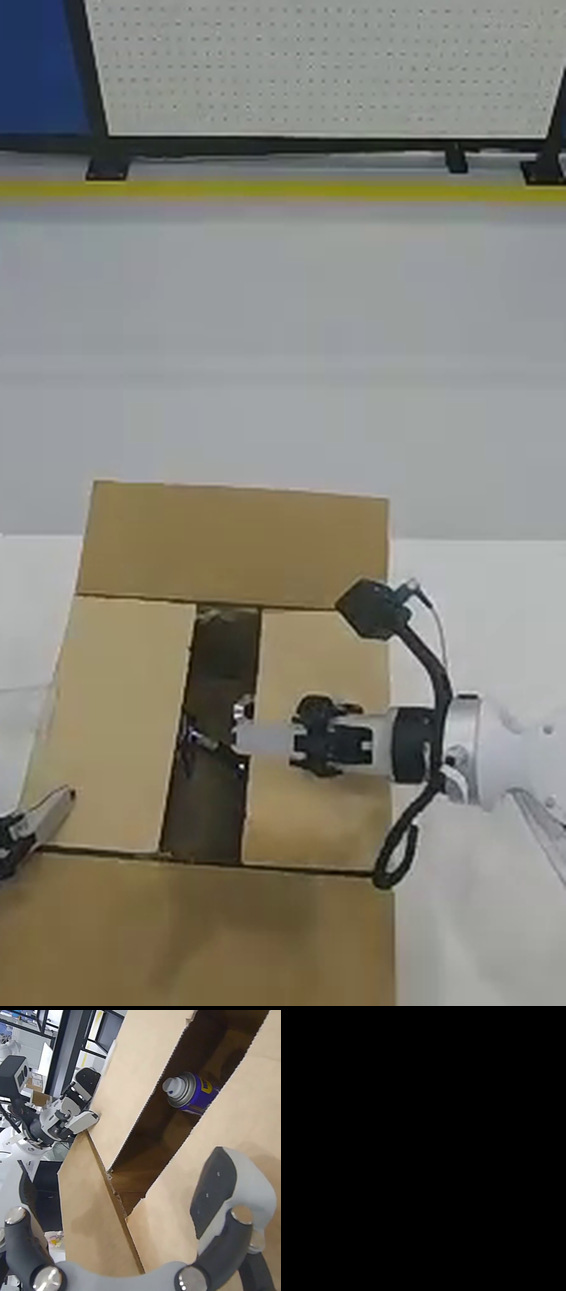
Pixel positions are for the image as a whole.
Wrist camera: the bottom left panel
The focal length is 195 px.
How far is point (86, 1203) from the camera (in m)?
0.249
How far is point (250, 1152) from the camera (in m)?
0.108
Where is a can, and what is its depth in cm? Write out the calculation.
Position in the image: (189, 1092)
Endpoints: (179, 1110), (197, 1075)
Size in pixels = √((197 - 179)² + (1110 - 1075)²) = 39 px
True size ≈ 4.4 cm
Distance from the camera = focal length × true size / size in pixels = 195 × 4.4 / 39 = 22.0 cm
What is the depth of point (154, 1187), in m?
0.171
